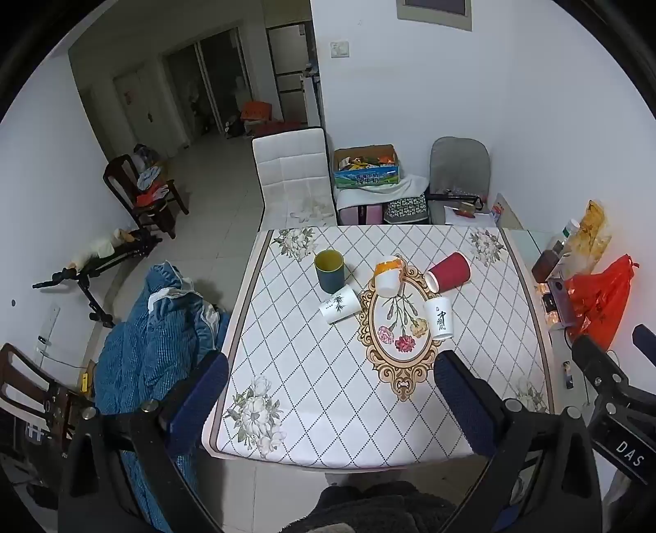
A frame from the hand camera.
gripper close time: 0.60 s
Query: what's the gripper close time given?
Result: The gripper close time is 0.60 s.
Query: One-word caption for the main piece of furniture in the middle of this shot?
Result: Table
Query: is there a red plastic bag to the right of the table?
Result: Yes, a red plastic bag is there on the right.
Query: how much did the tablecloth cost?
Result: Can't tell the tablecloth's price from a photo.
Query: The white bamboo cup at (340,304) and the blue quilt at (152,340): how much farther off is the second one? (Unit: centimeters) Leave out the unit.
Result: 25.5
